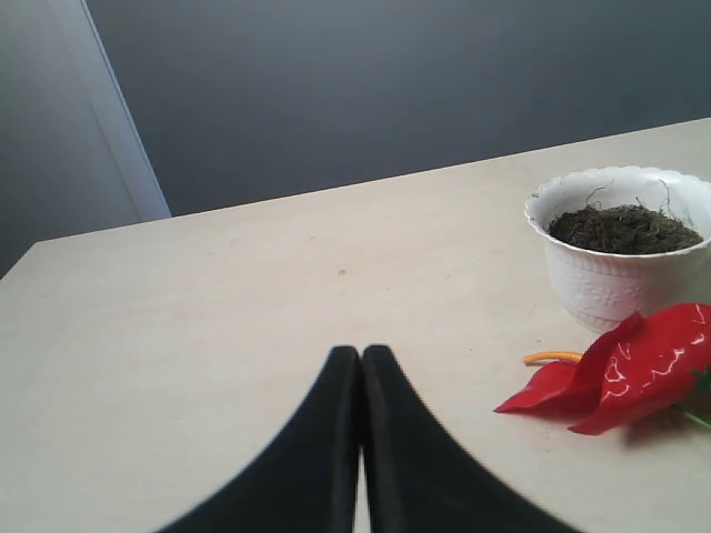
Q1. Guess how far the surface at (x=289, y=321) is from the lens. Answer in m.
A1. 0.489 metres

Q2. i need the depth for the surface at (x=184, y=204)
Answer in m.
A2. 1.075 metres

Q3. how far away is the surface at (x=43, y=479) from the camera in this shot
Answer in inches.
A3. 15.1 inches

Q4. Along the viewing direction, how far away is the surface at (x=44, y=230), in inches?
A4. 42.3 inches

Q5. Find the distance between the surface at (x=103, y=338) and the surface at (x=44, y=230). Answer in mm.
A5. 671 millimetres

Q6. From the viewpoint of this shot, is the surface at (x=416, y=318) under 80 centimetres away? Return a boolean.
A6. true

